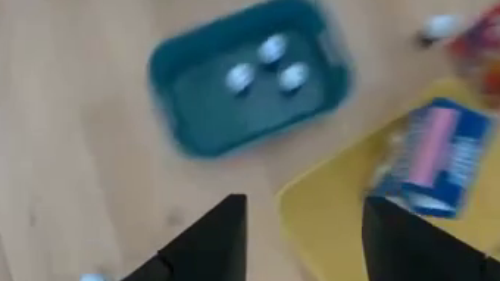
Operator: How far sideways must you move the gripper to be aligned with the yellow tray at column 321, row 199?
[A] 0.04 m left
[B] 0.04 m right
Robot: B
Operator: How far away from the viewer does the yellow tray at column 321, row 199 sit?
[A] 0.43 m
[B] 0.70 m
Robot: A
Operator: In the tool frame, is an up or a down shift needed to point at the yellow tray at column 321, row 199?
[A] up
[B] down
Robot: B
